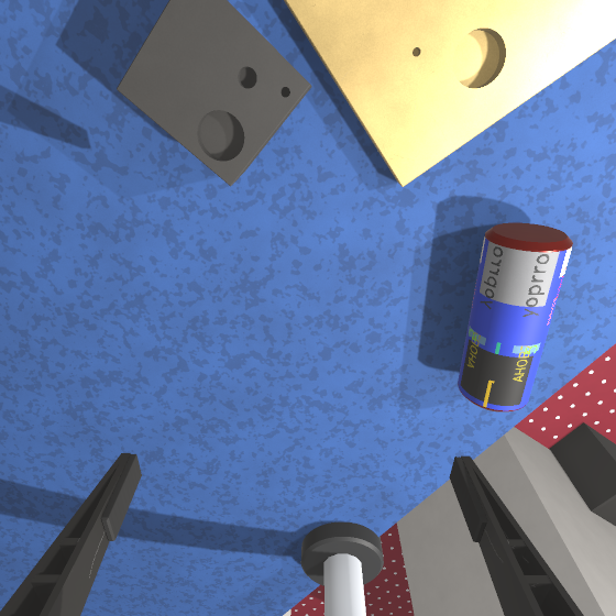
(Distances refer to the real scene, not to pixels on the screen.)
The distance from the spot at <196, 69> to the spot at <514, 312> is 23.9 cm.
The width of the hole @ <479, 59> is 3.0 cm.
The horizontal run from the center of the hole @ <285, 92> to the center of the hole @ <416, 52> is 7.6 cm.
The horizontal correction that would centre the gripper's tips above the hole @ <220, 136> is 9.7 cm.
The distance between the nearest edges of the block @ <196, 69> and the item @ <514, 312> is 14.9 cm.
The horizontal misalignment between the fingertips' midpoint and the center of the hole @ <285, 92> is 10.8 cm.
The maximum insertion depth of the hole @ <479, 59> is 1.0 cm.
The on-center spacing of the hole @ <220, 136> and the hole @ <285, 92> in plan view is 4.1 cm.
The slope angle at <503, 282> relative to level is 45 degrees.
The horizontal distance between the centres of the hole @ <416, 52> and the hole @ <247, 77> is 9.4 cm.
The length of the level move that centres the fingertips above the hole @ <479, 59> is 15.9 cm.
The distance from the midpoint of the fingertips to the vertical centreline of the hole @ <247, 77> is 11.7 cm.
